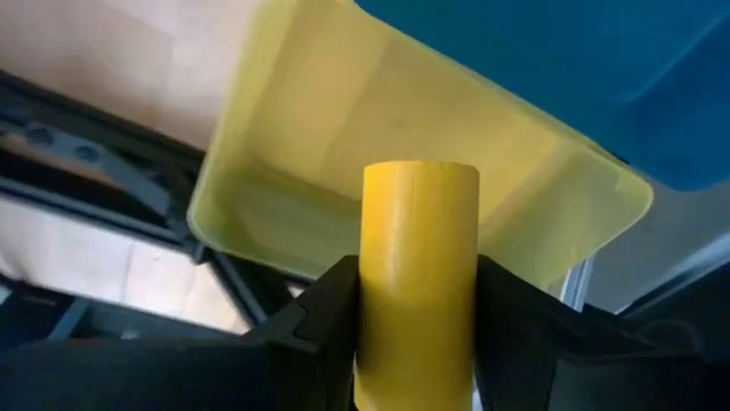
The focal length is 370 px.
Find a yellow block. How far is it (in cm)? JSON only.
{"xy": [414, 371], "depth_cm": 7.8}
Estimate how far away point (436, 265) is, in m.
0.079
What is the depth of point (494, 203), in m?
0.253
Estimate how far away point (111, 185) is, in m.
0.235
